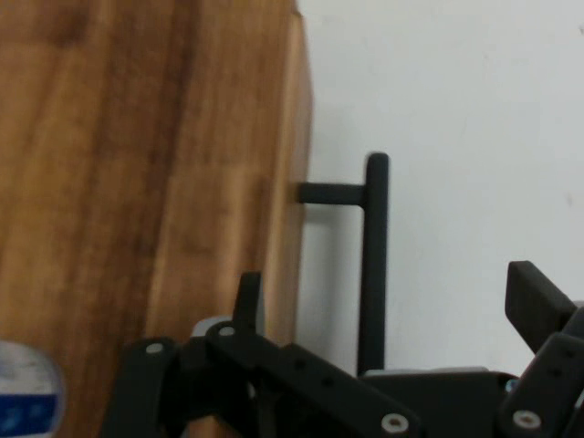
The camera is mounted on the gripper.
1. The bare table at (474,110) to the handle at (375,265), how far? Tell me briefly.
Around 16.0 centimeters.
2. How far away from the viewer does the handle at (375,265) sit? Tell me briefly.
Close to 31.1 centimeters.
3. is the camera less than 22 centimeters away from the bare table at (474,110)
Reply YES or NO.
NO
